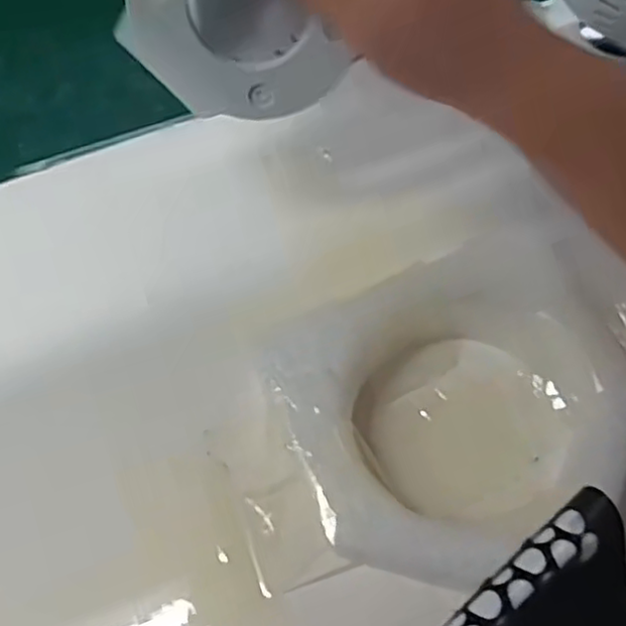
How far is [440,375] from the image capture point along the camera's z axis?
0.326m

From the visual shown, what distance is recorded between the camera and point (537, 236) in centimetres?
32.3

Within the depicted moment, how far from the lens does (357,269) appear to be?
36.4cm

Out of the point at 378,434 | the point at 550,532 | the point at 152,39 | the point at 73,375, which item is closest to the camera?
the point at 550,532

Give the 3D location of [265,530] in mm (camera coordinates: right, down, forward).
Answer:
(-19, 92, 290)

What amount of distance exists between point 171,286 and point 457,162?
0.531 ft

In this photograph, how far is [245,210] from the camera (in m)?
0.374

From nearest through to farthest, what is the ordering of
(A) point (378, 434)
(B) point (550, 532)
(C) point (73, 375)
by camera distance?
1. (B) point (550, 532)
2. (A) point (378, 434)
3. (C) point (73, 375)

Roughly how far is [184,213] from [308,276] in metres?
0.075

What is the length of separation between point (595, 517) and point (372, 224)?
0.193 m

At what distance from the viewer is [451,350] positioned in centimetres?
33.0

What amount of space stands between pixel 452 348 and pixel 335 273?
0.077 metres

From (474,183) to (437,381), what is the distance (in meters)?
0.101

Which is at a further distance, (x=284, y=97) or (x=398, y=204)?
(x=398, y=204)

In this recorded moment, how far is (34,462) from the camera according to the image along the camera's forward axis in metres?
0.323

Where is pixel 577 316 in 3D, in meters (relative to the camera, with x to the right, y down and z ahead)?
(0.119, 0.001, 0.300)

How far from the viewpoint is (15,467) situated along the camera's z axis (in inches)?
12.66

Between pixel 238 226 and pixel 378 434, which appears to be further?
pixel 238 226

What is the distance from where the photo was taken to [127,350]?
354mm

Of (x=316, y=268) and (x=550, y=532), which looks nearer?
(x=550, y=532)

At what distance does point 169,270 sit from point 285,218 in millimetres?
68

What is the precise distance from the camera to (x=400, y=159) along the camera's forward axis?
0.355 m

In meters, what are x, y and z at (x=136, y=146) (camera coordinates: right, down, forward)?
(-0.092, -0.088, 0.368)
